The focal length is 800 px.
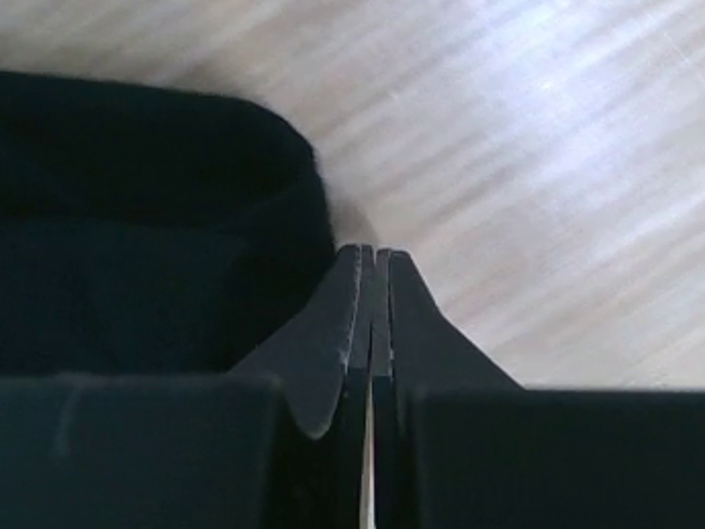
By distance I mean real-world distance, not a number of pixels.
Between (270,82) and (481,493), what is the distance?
0.398 feet

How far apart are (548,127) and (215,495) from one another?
0.431 ft

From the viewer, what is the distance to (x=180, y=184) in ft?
0.485

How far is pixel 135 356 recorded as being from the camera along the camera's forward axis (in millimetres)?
157

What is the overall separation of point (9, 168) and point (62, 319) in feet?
0.098

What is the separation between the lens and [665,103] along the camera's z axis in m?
0.154

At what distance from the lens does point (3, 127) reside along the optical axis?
0.140m

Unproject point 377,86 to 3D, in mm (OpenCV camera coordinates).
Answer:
(5, -33, 147)

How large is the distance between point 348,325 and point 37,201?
0.071 meters

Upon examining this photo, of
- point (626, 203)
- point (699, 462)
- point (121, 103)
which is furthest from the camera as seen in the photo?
point (626, 203)

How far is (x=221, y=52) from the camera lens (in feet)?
0.466

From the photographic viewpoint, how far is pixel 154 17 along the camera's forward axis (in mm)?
139

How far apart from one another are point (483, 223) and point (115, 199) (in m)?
0.071

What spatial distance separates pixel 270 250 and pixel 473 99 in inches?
1.89

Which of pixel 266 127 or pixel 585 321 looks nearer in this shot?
pixel 266 127

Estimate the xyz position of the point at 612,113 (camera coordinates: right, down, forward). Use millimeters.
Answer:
(51, -30, 154)

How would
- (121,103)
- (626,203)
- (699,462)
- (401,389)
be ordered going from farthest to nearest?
1. (626,203)
2. (121,103)
3. (401,389)
4. (699,462)

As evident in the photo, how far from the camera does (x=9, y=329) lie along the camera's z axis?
0.501 feet

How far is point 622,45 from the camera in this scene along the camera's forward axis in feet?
0.489

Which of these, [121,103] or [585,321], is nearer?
[121,103]

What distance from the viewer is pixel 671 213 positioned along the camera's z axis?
0.164 meters

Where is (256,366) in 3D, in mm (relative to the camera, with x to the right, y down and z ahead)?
(-11, 11, 93)
